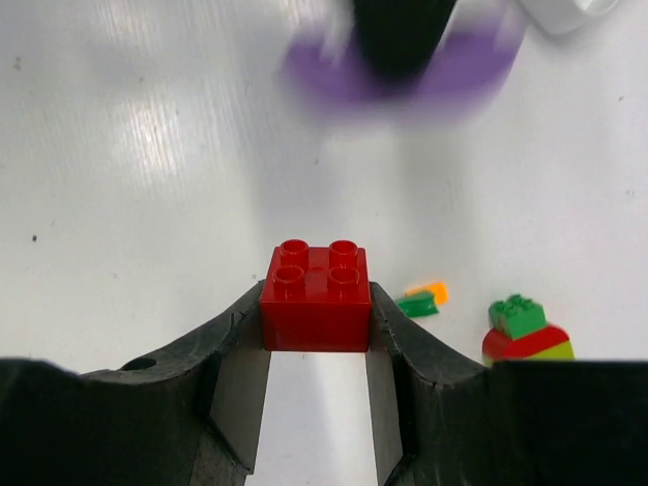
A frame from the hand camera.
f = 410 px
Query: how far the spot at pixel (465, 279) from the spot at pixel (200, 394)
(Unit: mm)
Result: 310
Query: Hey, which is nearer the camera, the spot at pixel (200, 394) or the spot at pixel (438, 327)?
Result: spot at pixel (200, 394)
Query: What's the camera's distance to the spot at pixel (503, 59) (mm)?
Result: 324
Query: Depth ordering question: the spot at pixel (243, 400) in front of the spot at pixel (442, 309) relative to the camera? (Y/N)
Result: Y
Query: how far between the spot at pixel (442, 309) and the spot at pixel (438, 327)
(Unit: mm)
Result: 17
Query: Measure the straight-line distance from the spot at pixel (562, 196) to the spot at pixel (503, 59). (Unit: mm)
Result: 126
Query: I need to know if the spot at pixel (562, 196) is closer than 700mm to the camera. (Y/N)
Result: Y
